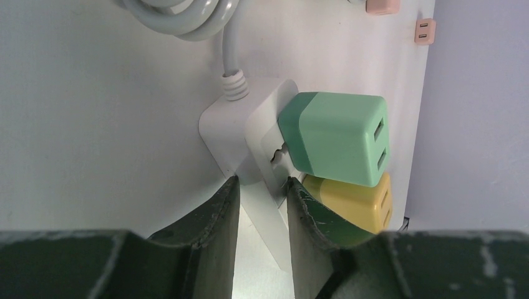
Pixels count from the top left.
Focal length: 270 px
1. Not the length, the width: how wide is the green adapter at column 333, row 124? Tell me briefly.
Around 5.0cm, I'd say.
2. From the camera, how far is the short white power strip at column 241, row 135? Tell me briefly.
11.7cm, roughly.
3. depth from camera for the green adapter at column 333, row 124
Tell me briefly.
Looks like 11.3cm.
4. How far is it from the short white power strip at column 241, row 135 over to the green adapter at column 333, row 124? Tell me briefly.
approx 4.0cm
